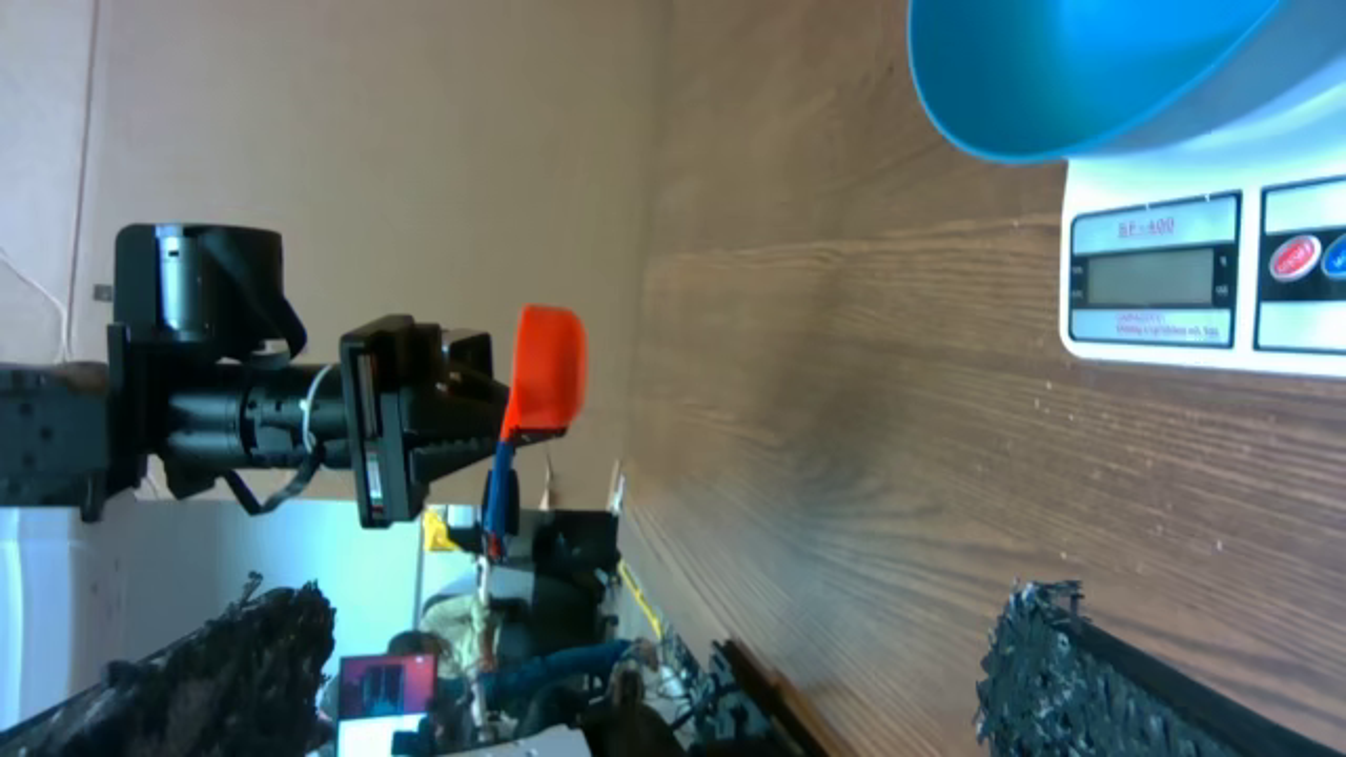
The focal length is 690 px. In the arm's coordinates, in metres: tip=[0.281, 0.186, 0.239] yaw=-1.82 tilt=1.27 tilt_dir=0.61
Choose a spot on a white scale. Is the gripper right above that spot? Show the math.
White scale: at (1204, 219)
Going straight down, the gripper lands: right of the image
Error right in the image ≈ -0.044 m
Error up in the image ≈ 0.129 m
Image right, in the arm's axes = (cos(yaw), sin(yaw)) = (cos(-1.82), sin(-1.82)) = (-0.247, -0.969)
Image up, in the arm's axes = (-sin(yaw), cos(yaw)) = (0.969, -0.247)
Move = error right · image right + error up · image up = -0.044 · (-0.247, -0.969) + 0.129 · (0.969, -0.247) = (0.136, 0.011) m
New position = tip + move = (0.281, 0.186) + (0.136, 0.011) = (0.417, 0.197) m
Length of the move = √(0.136² + 0.011²) = 0.136 m
Lined up (within 0.02 m)? 0.136 ≥ 0.02, so no
